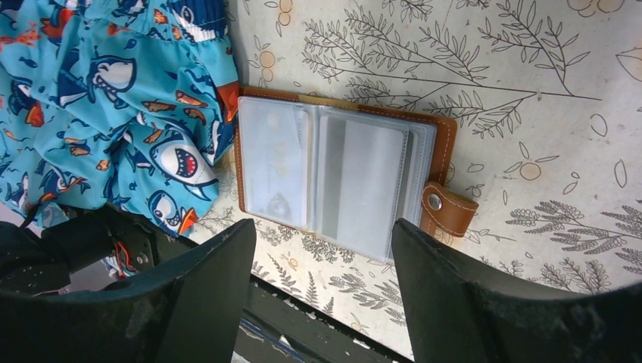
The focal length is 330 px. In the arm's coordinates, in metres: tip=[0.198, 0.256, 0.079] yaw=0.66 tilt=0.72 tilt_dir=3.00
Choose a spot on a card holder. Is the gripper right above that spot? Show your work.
Card holder: at (341, 162)
Where the gripper would land: (376, 182)
Error right in the image ≈ -0.024 m
Error up in the image ≈ 0.010 m
Image right, in the arm's axes = (cos(yaw), sin(yaw)) = (cos(0.66), sin(0.66)) = (0.790, 0.613)
Image up, in the arm's axes = (-sin(yaw), cos(yaw)) = (-0.613, 0.790)
Move = error right * image right + error up * image up = -0.024 * (0.790, 0.613) + 0.010 * (-0.613, 0.790) = (-0.025, -0.007) m
Target = tip + move = (0.198, 0.256) + (-0.025, -0.007) = (0.173, 0.249) m
Length of the move = sqrt((-0.025)^2 + (-0.007)^2) = 0.026 m
Lined up (within 0.02 m)? 0.026 >= 0.02, so no
